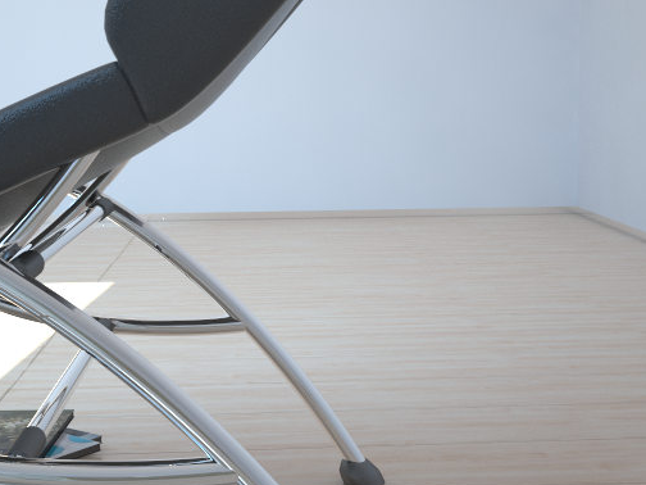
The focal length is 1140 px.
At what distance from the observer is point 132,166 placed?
19.6 ft

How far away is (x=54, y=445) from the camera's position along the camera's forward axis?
212 cm

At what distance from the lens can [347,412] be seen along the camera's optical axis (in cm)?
246

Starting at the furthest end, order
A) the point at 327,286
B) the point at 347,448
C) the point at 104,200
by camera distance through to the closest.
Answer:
the point at 327,286 > the point at 347,448 > the point at 104,200

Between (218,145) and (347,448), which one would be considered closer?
(347,448)

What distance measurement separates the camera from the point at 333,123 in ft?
19.7

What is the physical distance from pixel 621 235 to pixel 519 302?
1762mm

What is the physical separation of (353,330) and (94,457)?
1227mm

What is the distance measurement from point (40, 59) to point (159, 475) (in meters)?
5.00

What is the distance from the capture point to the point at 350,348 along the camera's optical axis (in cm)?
306

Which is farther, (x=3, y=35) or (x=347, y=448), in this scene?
(x=3, y=35)

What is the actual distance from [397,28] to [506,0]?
60cm

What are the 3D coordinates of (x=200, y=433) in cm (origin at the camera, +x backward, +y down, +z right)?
(-120, 20, -13)

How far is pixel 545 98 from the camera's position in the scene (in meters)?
6.06

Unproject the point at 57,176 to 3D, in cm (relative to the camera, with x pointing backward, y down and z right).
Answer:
(-122, -7, -29)

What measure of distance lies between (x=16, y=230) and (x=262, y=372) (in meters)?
1.63

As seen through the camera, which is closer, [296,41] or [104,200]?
[104,200]

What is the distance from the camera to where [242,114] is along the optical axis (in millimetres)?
5982

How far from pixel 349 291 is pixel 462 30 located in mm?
2538

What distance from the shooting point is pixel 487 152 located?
6.08 m

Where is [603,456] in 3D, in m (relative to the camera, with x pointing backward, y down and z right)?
(-2.16, 0.40, 0.53)

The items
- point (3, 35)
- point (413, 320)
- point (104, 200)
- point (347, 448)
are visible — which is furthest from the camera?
point (3, 35)

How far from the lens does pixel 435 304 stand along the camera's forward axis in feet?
12.0
